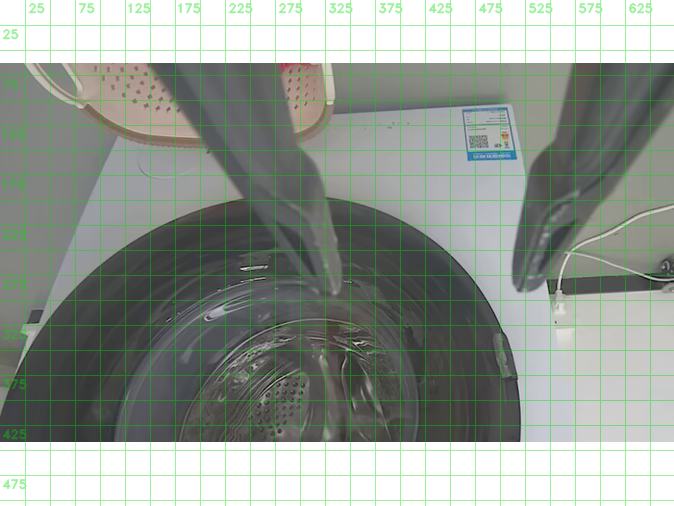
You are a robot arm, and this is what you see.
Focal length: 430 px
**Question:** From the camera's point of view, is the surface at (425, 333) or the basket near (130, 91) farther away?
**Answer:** Looks like the basket near (130, 91).

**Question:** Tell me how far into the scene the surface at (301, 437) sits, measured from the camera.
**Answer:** It's roughly 46.9 cm from the lens.

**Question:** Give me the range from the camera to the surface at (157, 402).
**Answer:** It's roughly 49.3 cm from the lens.

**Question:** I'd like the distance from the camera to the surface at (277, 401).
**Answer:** It's about 50.2 cm away.

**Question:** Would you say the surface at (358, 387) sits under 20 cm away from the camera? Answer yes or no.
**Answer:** no

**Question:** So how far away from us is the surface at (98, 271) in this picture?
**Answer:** Maybe 53.2 cm.

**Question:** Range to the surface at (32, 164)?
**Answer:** Depth: 88.8 cm.

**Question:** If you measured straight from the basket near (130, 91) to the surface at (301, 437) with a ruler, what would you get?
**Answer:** That's roughly 49.5 cm.

